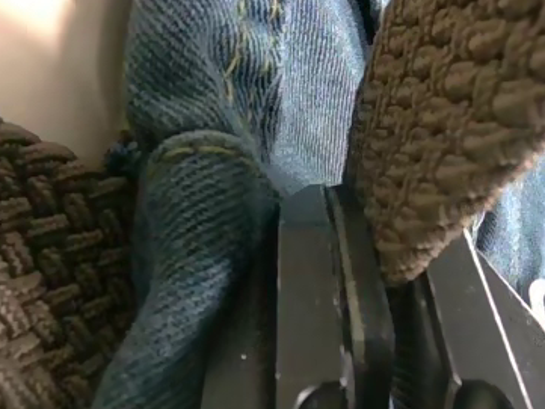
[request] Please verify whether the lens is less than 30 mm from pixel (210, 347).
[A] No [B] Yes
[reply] [A]
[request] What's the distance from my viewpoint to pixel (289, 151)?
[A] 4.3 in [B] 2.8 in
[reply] [A]
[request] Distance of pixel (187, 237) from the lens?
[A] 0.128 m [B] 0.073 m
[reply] [B]
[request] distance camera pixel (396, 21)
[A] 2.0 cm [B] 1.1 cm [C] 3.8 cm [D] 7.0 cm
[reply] [D]
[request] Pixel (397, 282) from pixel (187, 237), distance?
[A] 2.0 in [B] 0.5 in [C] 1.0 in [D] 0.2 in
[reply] [C]
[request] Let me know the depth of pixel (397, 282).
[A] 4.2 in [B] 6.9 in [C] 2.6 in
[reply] [C]
